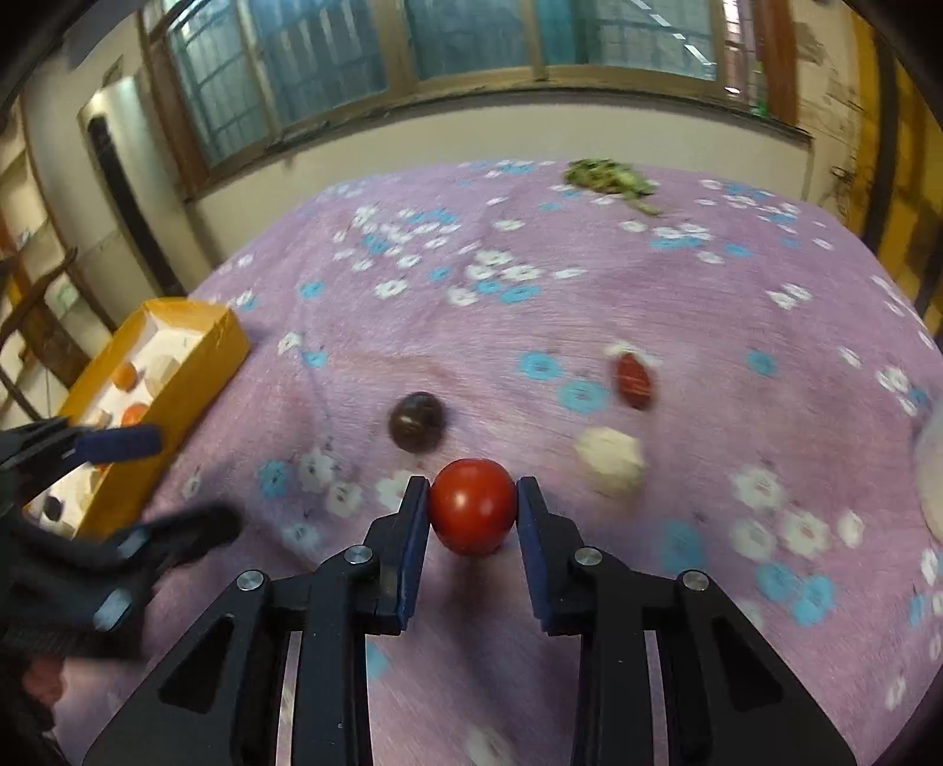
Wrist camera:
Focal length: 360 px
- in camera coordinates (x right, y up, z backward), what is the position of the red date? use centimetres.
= (7.5, 0.7, -15.3)
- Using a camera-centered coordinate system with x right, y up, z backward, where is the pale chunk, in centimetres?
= (5.3, -2.5, -12.6)
